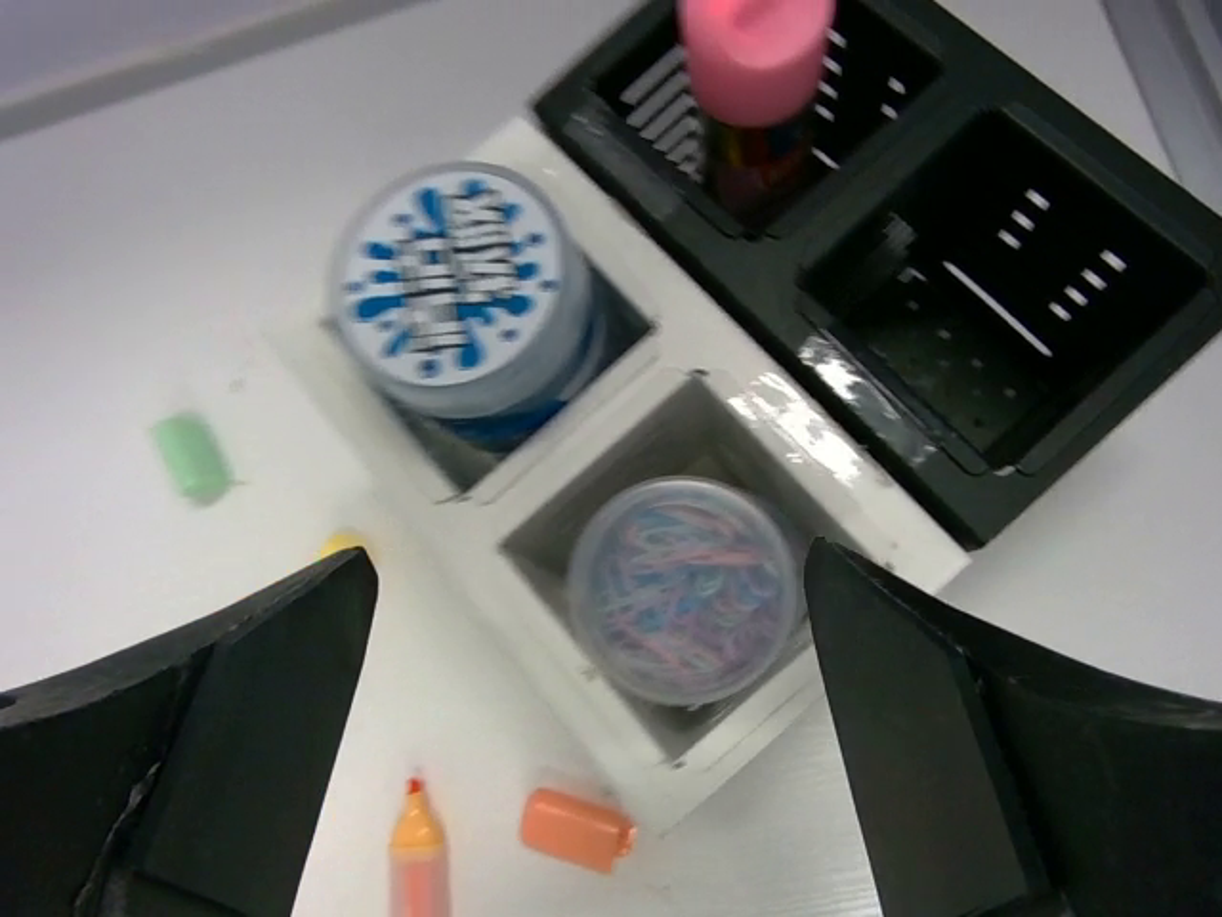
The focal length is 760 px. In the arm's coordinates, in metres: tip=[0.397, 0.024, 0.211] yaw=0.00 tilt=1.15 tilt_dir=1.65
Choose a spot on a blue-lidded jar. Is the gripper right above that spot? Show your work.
Blue-lidded jar: pixel (455, 287)
Going straight down, the gripper lands at: (632, 590)
Offset right in the picture ≈ -0.037 m
Offset up in the picture ≈ 0.071 m
Picture right, in the arm's axes = (cos(yaw), sin(yaw)) = (cos(0.00), sin(0.00)) = (1.000, 0.000)
Picture up, in the arm's axes = (-sin(yaw), cos(yaw)) = (0.000, 1.000)
Move = offset right · picture right + offset up · picture up = -0.037 · (1.000, 0.000) + 0.071 · (0.000, 1.000) = (-0.037, 0.071) m
Target = tip + move = (0.397, 0.024) + (-0.037, 0.071) = (0.360, 0.095) m
Length of the move = √((-0.037)² + 0.071²) = 0.080 m
Lined up (within 0.02 m)? 0.080 ≥ 0.02, so no
